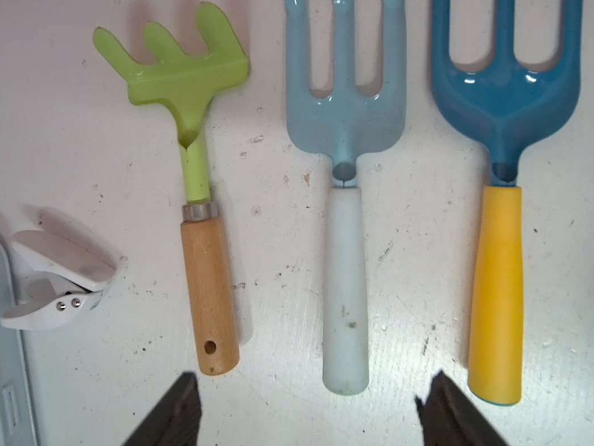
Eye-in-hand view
Measure the sideways offset of the white clip from the jaws. [mm] A rough figure will do. Format: JSON Count right as positive. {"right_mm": -130}
Compute the distance along the gripper's forward axis from the finger tips to the white clip. [mm] A rough figure will do. Format: JSON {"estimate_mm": 106}
